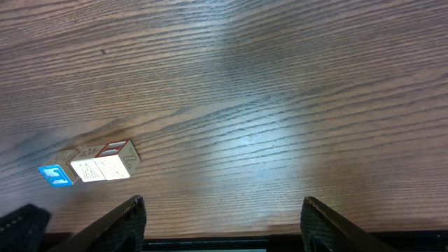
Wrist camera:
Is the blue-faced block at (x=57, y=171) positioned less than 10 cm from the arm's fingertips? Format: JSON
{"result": false}

